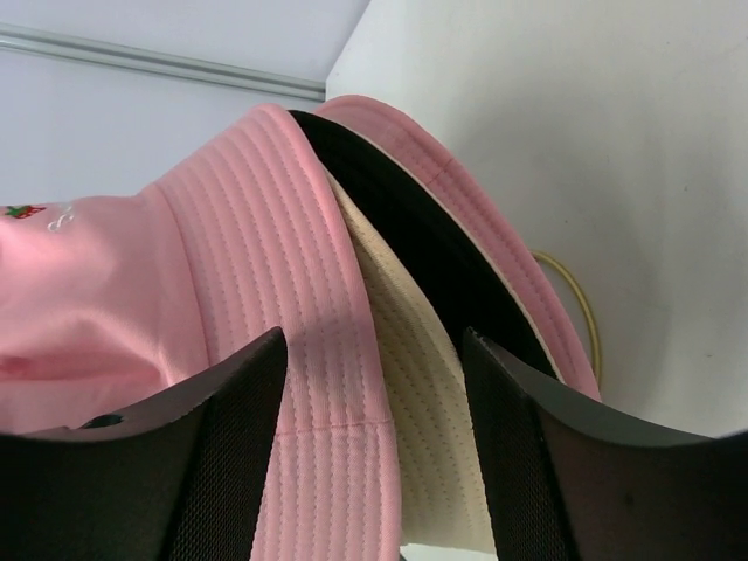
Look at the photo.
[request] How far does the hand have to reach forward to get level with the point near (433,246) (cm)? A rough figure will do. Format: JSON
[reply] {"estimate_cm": 3}
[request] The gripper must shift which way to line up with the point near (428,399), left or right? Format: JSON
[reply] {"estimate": "right"}
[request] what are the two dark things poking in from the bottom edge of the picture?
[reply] the gripper's fingers
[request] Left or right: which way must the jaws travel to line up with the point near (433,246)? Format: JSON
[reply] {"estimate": "right"}
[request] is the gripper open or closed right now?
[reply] open
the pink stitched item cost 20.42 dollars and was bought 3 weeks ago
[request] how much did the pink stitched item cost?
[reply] 20.42 dollars
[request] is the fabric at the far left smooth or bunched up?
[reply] bunched up
